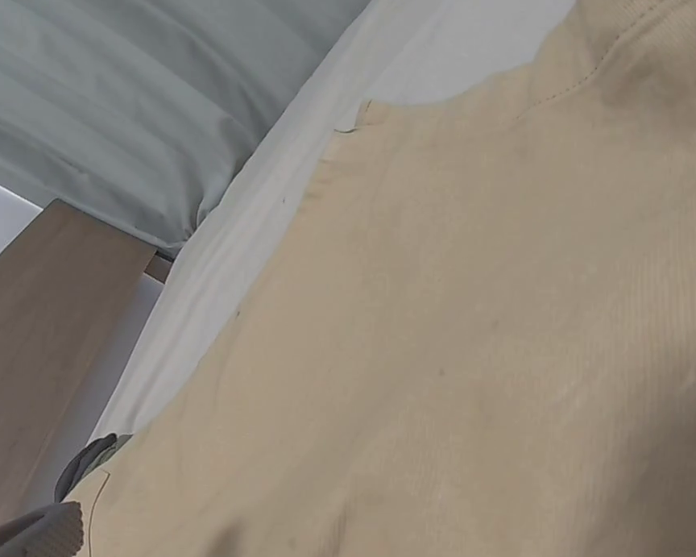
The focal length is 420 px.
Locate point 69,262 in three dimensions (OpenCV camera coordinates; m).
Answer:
(-0.807, -0.054, 1.052)

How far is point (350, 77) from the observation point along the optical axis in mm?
451

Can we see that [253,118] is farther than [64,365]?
Yes

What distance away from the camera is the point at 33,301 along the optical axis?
91.0 centimetres

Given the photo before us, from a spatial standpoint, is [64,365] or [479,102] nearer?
[479,102]

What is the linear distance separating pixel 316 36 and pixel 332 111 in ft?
2.162

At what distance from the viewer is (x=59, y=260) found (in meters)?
1.033

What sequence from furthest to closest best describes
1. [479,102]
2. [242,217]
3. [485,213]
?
[242,217] → [479,102] → [485,213]

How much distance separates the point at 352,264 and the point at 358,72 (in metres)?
0.335

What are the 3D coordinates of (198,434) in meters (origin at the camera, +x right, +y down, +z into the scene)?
(-0.067, 0.072, 0.176)

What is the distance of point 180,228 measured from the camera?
124.9 cm

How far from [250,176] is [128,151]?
561 millimetres

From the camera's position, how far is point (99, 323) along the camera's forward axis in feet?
3.277

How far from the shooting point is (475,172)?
124 millimetres

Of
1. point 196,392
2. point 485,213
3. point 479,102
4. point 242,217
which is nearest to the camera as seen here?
point 485,213

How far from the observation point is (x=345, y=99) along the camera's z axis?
0.399 meters

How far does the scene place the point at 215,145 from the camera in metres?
1.087

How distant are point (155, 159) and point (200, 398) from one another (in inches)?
43.79

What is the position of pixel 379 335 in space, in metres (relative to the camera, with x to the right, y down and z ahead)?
(0.009, 0.016, 0.120)

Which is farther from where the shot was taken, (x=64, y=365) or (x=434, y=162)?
(x=64, y=365)

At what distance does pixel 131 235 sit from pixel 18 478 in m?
0.827

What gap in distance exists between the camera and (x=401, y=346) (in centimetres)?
11.6

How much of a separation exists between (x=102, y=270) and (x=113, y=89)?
52.8 cm
